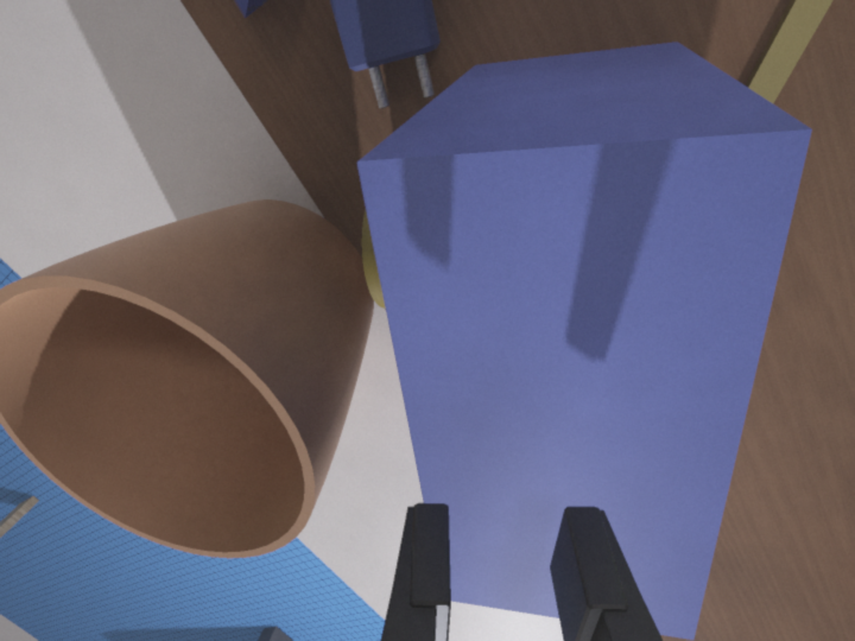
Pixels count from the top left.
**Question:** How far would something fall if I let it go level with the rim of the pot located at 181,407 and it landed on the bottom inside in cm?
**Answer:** 11.3 cm

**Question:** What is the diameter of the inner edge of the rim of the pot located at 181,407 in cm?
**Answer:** 12.4 cm

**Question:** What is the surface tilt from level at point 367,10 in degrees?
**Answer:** 0°

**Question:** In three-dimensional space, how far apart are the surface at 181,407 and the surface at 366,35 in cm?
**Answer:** 19.3 cm

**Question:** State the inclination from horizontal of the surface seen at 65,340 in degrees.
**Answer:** 83°

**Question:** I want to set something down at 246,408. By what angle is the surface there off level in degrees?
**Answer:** 80°

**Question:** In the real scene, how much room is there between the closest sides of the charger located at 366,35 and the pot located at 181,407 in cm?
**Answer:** 6.1 cm

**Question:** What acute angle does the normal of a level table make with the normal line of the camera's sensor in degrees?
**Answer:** 35°

